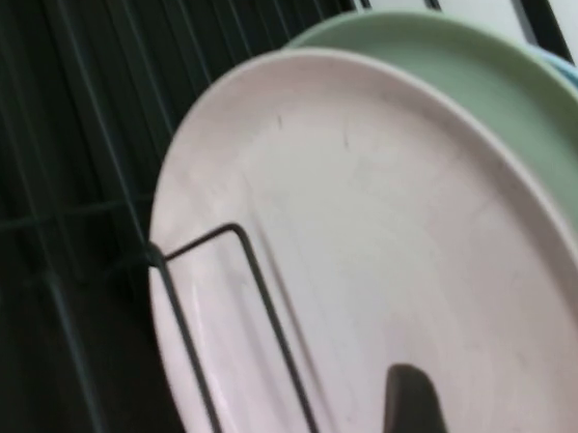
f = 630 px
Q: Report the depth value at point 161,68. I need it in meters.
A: 0.336
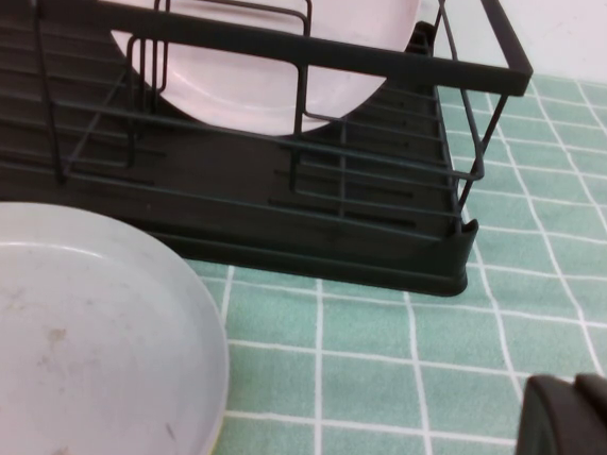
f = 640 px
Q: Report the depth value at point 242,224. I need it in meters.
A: 0.354
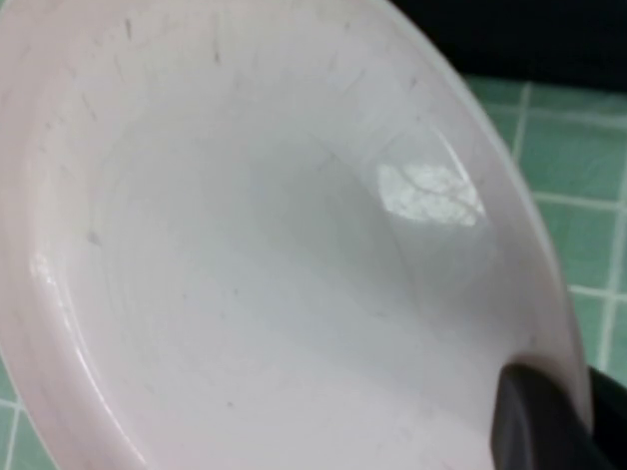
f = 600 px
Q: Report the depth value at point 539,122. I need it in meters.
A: 0.303
